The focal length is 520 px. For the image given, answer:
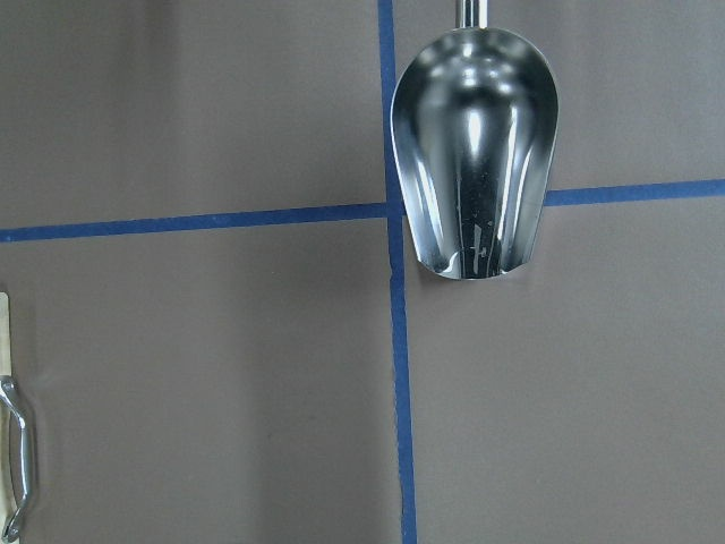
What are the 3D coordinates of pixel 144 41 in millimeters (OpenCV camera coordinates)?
(-159, -166, 378)

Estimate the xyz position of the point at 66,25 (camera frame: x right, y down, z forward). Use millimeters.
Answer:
(-221, -182, 387)

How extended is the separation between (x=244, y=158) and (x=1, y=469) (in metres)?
0.29

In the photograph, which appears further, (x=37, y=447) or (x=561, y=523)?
(x=37, y=447)

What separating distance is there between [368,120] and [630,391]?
0.24 metres

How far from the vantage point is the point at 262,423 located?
36.3 cm

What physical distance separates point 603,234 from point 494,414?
0.14 metres

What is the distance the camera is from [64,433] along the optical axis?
0.38 metres

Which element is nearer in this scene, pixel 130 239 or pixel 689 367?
pixel 689 367

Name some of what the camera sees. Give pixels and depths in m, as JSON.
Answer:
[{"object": "metal scoop", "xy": [476, 158], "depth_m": 0.318}]

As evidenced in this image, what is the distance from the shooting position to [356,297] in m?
0.35

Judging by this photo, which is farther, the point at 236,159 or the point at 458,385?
the point at 236,159

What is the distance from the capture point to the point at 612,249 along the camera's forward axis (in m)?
0.33

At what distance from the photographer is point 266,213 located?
365mm

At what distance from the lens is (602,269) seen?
33.4 cm

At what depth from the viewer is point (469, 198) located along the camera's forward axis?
32.3 cm

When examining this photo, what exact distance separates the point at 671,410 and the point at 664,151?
0.536ft

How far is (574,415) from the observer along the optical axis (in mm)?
336
